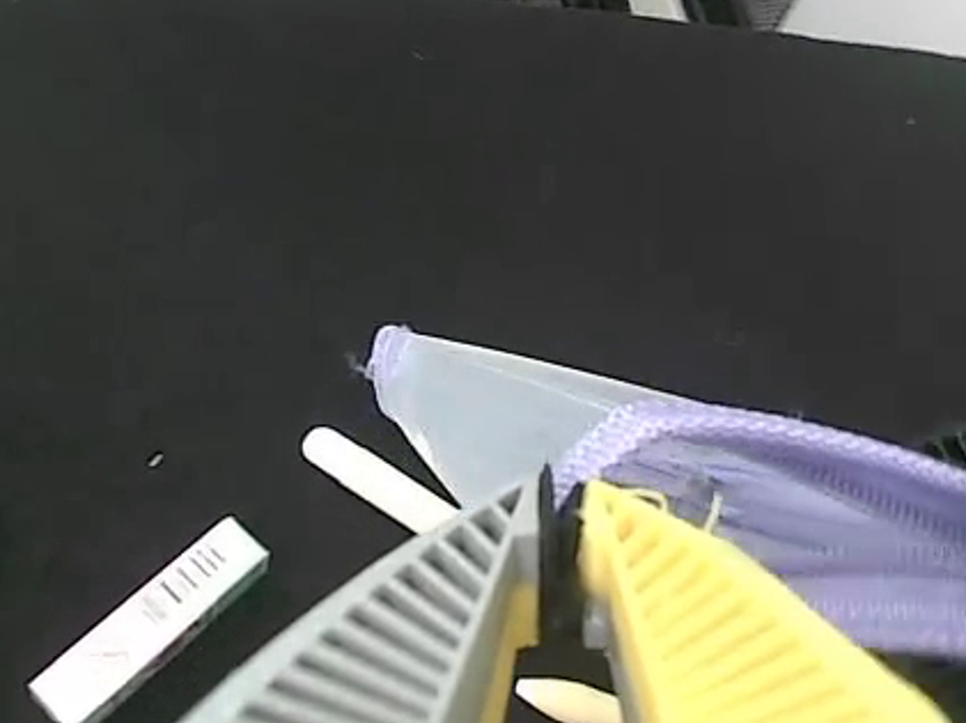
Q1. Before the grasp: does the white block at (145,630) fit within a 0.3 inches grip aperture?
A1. no

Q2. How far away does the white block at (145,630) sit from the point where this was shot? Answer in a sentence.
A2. It's roughly 10.5 inches from the lens.

